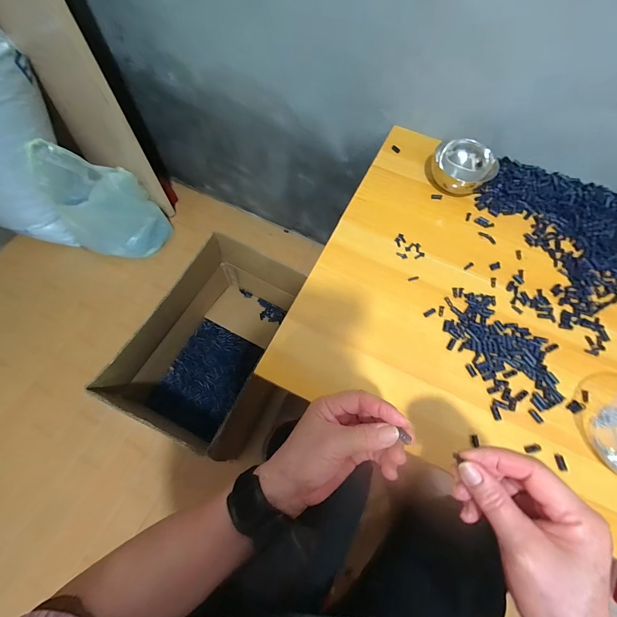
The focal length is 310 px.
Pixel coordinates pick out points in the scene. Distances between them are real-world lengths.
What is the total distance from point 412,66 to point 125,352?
31.83 inches

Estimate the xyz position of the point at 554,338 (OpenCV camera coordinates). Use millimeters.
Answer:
(365, 44, 461)

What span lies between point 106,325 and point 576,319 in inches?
43.89

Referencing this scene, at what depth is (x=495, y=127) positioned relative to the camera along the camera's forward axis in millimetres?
608

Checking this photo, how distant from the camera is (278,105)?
29.56 inches

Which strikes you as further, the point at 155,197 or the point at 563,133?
the point at 155,197

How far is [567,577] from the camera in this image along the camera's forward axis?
200 millimetres

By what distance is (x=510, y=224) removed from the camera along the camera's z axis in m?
0.55

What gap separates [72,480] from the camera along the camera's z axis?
2.606 feet

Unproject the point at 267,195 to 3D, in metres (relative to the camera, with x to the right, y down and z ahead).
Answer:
(-0.145, -0.397, 1.090)

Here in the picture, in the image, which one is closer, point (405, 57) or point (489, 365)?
point (489, 365)

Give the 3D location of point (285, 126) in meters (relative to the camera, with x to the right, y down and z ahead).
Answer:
(-0.061, -0.472, 0.806)

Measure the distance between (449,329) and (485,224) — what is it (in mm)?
223

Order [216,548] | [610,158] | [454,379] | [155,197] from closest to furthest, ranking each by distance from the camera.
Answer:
[216,548] < [454,379] < [610,158] < [155,197]

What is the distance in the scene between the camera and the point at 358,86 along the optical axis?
2.066 ft

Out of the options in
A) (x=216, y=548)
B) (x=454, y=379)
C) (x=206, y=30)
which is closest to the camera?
(x=216, y=548)

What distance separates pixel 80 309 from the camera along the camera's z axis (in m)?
0.90

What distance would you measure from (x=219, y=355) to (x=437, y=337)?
25.19 inches

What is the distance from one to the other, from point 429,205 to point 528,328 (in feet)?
0.86

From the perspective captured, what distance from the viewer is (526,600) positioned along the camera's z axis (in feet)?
0.68

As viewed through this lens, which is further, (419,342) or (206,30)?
(206,30)

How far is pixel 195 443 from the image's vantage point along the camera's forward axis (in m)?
0.82
